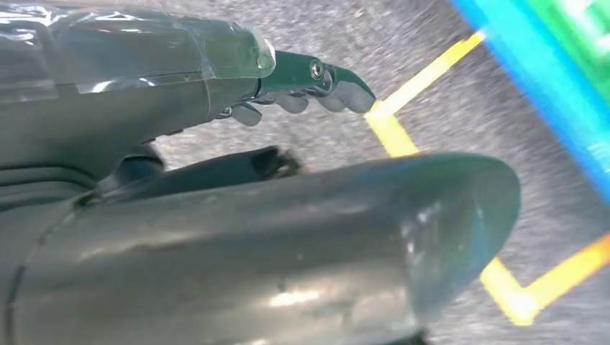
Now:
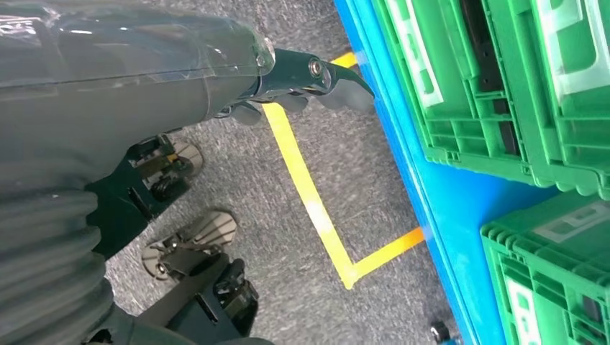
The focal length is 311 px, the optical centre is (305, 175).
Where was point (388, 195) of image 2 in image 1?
[552, 196]
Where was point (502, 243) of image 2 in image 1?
out of view
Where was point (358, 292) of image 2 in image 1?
[538, 330]
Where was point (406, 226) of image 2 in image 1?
[590, 235]
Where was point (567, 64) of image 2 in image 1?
out of view
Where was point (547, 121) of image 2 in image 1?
out of view
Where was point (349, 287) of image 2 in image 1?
[524, 323]
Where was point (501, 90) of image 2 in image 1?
out of view
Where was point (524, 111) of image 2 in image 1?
out of view
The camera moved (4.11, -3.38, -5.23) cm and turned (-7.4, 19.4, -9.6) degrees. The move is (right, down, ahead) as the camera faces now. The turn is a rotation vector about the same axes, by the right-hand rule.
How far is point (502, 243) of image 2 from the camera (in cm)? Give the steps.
Match in image 1: out of view, so can't triangulate
Estimated depth ≈ 50.7 cm
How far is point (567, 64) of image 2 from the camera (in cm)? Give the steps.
Match in image 1: out of view, so can't triangulate
Estimated depth ≈ 26.2 cm
